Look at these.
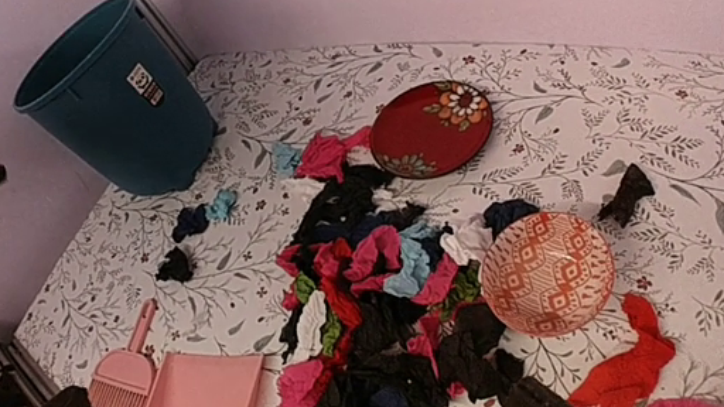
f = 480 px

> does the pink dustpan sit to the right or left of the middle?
left
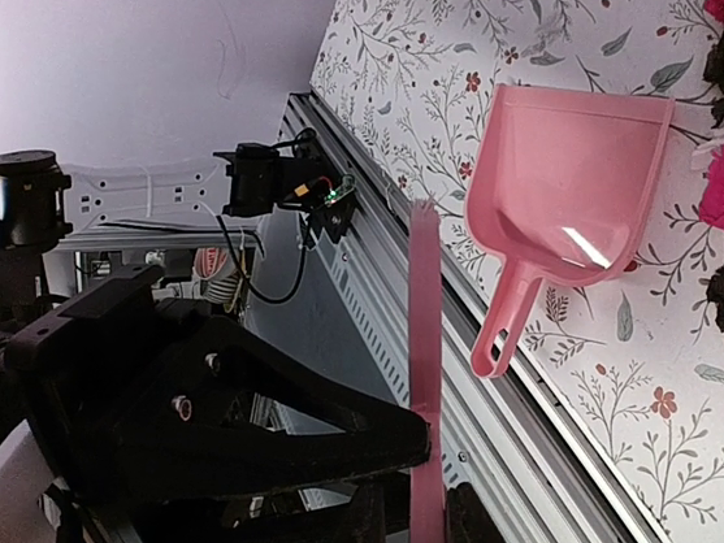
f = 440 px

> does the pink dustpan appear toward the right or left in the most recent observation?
right
